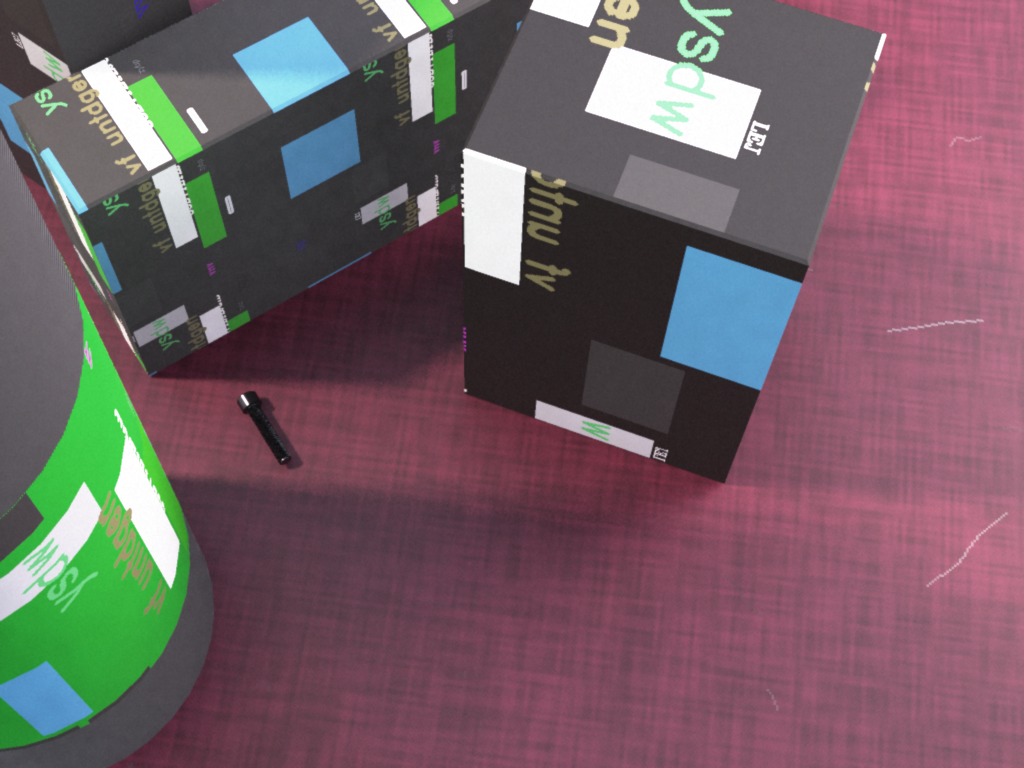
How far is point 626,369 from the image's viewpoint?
39.9 cm

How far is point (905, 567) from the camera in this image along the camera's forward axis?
430 millimetres

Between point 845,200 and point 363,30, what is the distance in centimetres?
16.9

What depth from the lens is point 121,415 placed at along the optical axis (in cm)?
31.2

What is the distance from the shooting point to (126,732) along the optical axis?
389 mm

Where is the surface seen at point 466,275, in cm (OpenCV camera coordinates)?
(-1.1, -2.7, 38.6)

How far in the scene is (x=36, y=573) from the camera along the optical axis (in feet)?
0.956

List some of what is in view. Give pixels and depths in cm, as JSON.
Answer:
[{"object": "bolt", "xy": [263, 425], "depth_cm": 43.9}]

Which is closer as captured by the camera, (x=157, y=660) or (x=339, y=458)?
(x=157, y=660)

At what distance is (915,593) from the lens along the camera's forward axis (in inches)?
16.82

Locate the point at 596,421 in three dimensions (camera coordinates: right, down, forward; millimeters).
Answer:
(24, 10, 434)

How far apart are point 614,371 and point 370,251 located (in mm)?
102

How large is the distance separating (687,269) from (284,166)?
11.8 cm

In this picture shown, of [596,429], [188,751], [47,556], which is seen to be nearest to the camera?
[47,556]

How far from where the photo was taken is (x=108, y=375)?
303 mm

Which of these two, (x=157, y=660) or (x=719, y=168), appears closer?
(x=719, y=168)

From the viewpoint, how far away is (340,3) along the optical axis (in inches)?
15.64

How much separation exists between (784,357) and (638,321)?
0.317 ft
